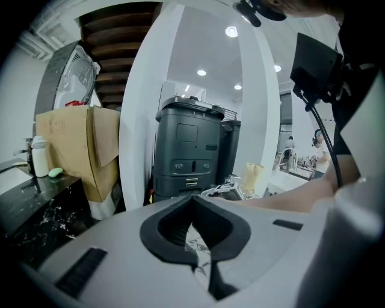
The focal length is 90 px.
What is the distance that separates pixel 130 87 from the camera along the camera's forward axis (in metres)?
0.39

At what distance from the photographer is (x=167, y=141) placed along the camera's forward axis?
0.62 metres

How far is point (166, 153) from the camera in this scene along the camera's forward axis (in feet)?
2.06

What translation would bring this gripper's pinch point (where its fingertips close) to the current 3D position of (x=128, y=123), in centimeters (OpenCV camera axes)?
(-36.1, -21.9, 32.3)

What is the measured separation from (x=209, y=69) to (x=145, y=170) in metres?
5.60

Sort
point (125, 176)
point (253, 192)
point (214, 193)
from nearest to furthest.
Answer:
point (214, 193) → point (253, 192) → point (125, 176)

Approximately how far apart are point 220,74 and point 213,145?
5602 millimetres

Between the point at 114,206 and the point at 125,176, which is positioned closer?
the point at 125,176

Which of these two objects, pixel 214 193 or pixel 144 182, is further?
pixel 144 182

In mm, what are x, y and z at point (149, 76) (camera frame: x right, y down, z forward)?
(-310, -549, 505)

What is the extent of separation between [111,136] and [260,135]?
85.6cm

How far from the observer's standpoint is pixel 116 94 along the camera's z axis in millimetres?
1388

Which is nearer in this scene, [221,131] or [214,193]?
[214,193]

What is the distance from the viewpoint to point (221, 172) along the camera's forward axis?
1.06 m

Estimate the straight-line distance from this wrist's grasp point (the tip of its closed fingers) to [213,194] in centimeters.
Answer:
16.1

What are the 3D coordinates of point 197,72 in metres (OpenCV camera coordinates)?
(0.314, -4.399, 4.015)

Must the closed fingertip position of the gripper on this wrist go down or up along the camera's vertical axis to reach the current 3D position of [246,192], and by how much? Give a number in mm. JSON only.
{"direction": "down", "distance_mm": 136}

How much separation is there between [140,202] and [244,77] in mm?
1360

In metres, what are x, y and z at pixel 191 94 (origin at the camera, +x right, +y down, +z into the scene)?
(-0.019, -3.884, 5.414)

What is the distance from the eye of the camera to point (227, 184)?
26.9cm

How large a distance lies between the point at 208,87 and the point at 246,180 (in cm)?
649.4

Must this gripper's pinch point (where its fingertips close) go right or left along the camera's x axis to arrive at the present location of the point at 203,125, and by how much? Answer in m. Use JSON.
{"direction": "right", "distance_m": 0.080}

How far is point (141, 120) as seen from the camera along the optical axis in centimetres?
58.7

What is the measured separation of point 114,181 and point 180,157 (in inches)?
18.47

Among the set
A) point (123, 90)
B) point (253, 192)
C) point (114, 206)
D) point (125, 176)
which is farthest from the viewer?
point (123, 90)

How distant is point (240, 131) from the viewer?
26.50 inches

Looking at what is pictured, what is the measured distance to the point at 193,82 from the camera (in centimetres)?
485.0
